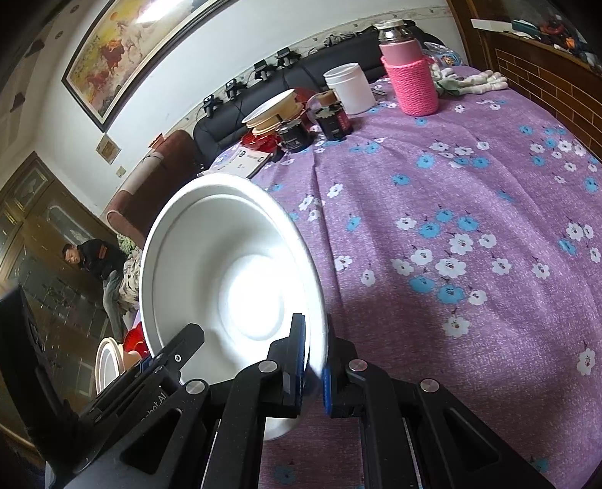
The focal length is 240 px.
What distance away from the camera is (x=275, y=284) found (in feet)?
0.494

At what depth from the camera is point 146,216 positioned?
1.238m

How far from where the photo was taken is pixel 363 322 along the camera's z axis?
0.621 feet

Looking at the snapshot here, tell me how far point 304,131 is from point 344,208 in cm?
24.4

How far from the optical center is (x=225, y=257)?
0.168m

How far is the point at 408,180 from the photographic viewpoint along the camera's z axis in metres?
0.262

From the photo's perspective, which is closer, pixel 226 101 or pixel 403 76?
pixel 403 76

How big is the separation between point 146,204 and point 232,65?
1.141 metres

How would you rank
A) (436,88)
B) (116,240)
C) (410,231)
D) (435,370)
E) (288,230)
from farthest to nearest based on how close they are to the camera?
(116,240) → (436,88) → (410,231) → (435,370) → (288,230)

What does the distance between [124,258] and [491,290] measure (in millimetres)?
2782

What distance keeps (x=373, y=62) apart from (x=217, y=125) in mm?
1117

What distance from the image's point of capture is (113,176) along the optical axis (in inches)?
78.93

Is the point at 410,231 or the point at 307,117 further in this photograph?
the point at 307,117

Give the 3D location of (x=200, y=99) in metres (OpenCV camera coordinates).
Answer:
(-0.800, -1.157, 1.483)

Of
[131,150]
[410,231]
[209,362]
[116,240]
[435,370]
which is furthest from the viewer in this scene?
[116,240]

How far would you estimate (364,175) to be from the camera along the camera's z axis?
1.011ft

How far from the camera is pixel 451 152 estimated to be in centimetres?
25.3

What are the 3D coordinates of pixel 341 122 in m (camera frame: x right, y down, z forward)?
(0.072, -0.224, 0.387)

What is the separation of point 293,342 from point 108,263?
2.580 metres

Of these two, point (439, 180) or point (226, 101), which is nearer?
point (439, 180)

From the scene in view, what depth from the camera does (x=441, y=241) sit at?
197 mm

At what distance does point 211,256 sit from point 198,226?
26 millimetres

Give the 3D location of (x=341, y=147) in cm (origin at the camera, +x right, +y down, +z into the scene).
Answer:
(6.8, -17.0, 38.3)
